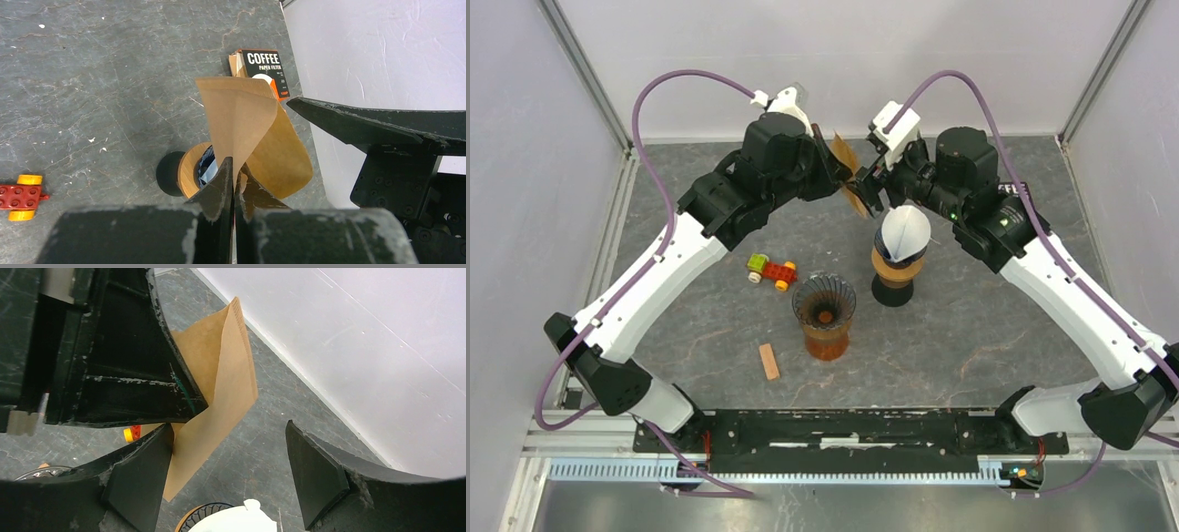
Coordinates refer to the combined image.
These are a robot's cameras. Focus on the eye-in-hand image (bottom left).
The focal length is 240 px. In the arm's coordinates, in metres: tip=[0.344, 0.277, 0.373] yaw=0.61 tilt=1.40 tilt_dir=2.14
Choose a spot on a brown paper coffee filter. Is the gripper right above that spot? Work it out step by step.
Brown paper coffee filter: pixel (220, 389)
Going straight down, the gripper lands at: (225, 434)
Error right in the image ≈ -0.010 m
Error up in the image ≈ 0.019 m
Image right, in the arm's axes = (cos(yaw), sin(yaw)) = (cos(0.61), sin(0.61)) = (0.820, 0.573)
Image up, in the arm's axes = (-sin(yaw), cos(yaw)) = (-0.573, 0.820)
Move = error right · image right + error up · image up = -0.010 · (0.820, 0.573) + 0.019 · (-0.573, 0.820) = (-0.019, 0.010) m
Goal = tip + move = (0.344, 0.277) + (-0.019, 0.010) = (0.325, 0.287) m
Distance to move = √((-0.019)² + 0.010²) = 0.021 m
Lined up (within 0.02 m)? 0.021 ≥ 0.02, so no
